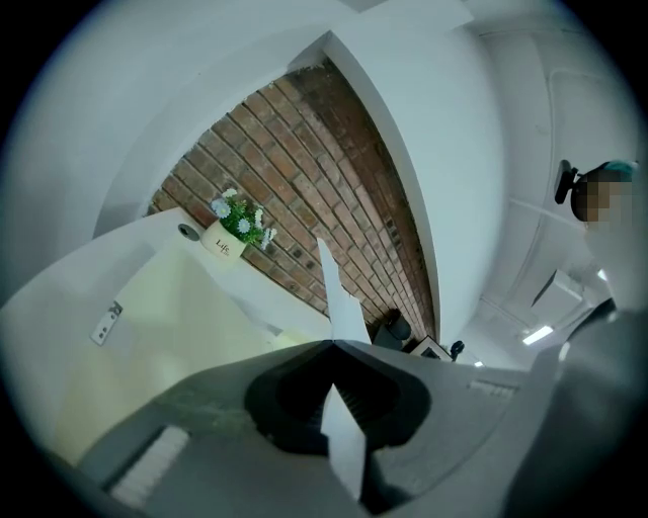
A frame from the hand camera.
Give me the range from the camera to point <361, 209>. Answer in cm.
I'd estimate 60.9 centimeters.
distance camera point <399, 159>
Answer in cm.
The depth is 47.0 centimeters.
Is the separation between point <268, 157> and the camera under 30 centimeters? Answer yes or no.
no
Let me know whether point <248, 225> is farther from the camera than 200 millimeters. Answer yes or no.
yes
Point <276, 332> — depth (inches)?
Looks like 14.1 inches.
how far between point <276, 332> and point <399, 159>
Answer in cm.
About 69.4 centimeters apart.
